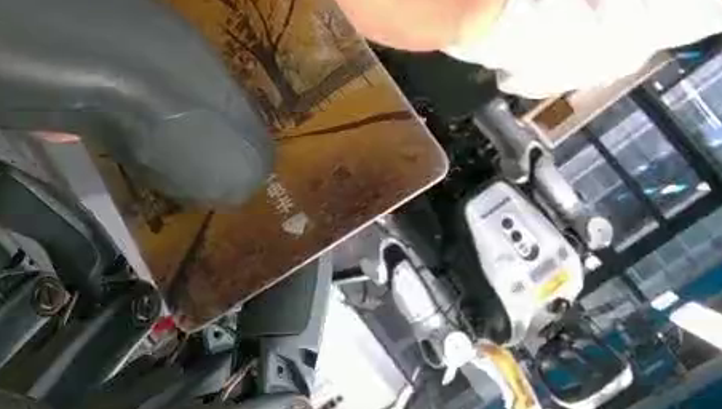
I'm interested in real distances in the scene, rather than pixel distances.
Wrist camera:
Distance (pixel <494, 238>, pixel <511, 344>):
0.29m
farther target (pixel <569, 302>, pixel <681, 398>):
pixel <681, 398>
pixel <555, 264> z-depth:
1.91m
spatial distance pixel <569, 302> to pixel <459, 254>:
0.33m
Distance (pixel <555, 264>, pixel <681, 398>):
2.47m
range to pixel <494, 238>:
1.89m
